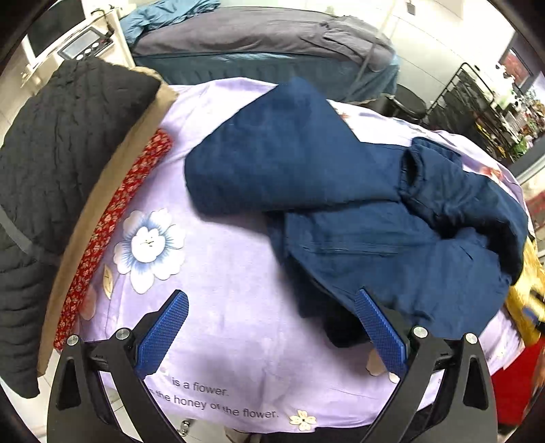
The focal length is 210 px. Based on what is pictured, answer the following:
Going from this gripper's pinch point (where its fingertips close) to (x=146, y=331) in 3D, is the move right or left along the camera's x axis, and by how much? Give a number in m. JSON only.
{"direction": "left", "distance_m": 0.052}

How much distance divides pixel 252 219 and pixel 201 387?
27.5 cm

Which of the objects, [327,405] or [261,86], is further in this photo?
[261,86]

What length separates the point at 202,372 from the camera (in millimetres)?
241

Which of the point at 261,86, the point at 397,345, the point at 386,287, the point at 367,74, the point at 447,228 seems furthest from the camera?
the point at 367,74

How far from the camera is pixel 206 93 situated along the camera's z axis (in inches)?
17.13

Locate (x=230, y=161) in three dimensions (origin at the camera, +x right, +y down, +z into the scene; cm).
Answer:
(-5.4, -8.9, 26.0)

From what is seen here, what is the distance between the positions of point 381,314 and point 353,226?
0.181 meters

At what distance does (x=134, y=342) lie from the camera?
6.1 centimetres

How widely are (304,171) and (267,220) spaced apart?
0.336 feet

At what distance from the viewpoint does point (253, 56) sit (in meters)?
0.709

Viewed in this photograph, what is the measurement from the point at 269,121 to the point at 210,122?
0.219m

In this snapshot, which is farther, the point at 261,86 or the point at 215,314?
the point at 261,86

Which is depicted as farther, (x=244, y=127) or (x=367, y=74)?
(x=367, y=74)

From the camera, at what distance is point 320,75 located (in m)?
0.719

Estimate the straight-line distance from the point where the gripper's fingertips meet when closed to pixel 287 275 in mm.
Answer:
173

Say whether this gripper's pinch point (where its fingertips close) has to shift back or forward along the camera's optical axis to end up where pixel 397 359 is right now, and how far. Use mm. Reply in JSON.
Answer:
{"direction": "back", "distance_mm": 72}

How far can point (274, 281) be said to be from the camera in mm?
300

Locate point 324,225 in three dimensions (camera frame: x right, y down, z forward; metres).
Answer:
(0.066, -0.005, 0.256)

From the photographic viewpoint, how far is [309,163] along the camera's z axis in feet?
0.801

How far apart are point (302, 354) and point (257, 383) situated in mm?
80

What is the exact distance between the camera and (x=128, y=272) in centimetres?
27.7

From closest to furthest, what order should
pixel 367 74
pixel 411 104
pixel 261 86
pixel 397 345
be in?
pixel 397 345, pixel 261 86, pixel 367 74, pixel 411 104

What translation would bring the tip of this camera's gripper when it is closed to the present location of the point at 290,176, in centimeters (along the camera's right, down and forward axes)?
(2.2, -9.9, 11.7)

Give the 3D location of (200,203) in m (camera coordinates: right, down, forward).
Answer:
(-0.105, -0.038, 0.293)

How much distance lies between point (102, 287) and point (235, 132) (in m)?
0.328

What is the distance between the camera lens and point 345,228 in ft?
0.816
